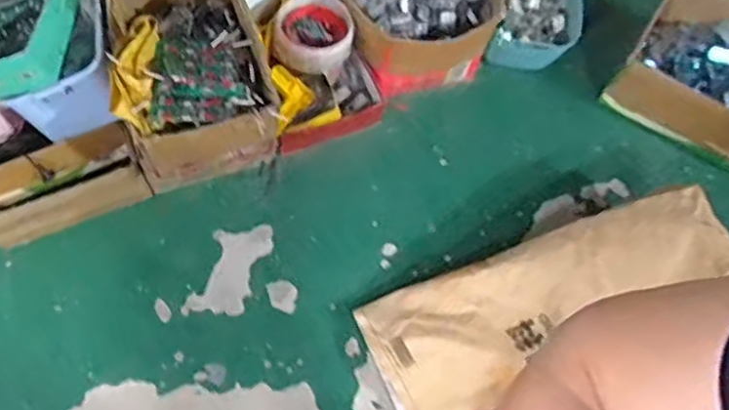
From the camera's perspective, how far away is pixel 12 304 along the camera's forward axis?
129.5 centimetres

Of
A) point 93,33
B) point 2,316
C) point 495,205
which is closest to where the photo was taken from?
point 93,33

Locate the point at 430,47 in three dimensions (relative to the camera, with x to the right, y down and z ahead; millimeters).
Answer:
(140, -355, 1467)

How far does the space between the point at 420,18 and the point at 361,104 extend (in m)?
0.237

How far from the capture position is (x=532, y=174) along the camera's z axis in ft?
5.171

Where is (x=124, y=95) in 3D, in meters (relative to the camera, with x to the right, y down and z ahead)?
(-0.422, -0.193, 1.059)

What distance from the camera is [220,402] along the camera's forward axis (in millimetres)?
1306

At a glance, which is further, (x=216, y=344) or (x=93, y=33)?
(x=216, y=344)

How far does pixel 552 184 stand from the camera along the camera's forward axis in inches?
62.31

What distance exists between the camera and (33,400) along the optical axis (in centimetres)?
124.8

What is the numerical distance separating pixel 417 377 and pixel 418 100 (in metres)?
0.618

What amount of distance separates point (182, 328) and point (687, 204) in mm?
1012

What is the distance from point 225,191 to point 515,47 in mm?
740

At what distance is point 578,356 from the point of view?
1.165ft

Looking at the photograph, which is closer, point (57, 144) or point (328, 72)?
point (57, 144)

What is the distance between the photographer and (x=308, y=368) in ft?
4.401

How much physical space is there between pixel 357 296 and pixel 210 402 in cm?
38.0

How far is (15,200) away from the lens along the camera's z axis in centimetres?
122.8

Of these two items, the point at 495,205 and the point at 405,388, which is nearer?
the point at 405,388

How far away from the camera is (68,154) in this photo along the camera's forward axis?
1.219 metres

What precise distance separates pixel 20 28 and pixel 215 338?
0.735 metres

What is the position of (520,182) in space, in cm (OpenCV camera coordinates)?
(34.0, -5.9, 157.3)

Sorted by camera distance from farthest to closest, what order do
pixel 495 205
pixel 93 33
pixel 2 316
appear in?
pixel 495 205 > pixel 2 316 > pixel 93 33
